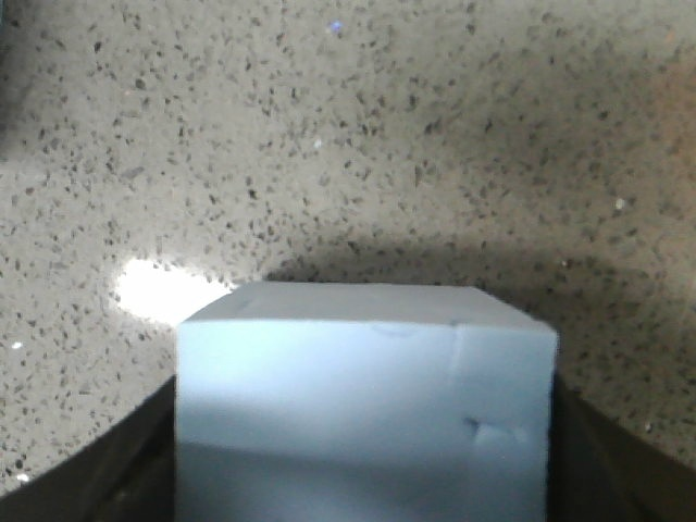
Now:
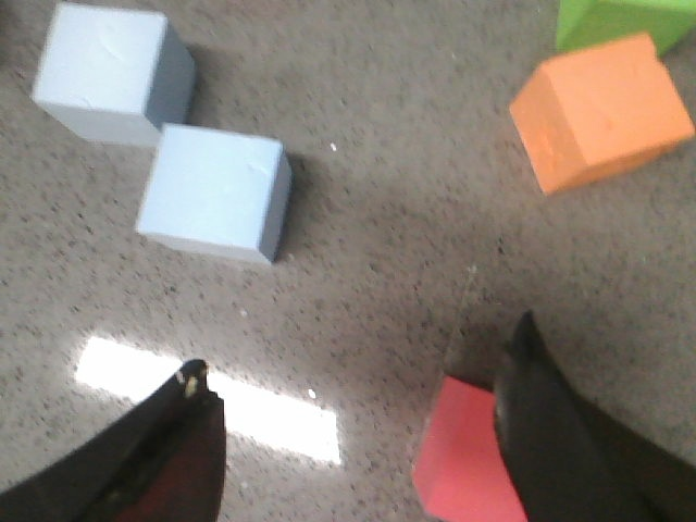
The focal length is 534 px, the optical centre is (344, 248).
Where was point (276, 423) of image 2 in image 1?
out of view
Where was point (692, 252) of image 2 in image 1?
out of view
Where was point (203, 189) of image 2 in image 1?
out of view
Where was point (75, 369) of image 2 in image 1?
out of view
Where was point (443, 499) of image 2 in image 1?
out of view
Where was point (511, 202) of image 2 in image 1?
out of view
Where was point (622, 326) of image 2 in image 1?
out of view
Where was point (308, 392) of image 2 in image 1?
out of view
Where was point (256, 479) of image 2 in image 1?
out of view
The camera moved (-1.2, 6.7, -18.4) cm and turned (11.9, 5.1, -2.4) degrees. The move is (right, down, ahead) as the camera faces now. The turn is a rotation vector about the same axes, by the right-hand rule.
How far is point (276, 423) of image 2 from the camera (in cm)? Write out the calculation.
In image 1: out of view, so can't triangulate
Estimated depth ≈ 30.5 cm
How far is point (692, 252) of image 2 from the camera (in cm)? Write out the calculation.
In image 1: out of view, so can't triangulate
Estimated depth ≈ 32.1 cm
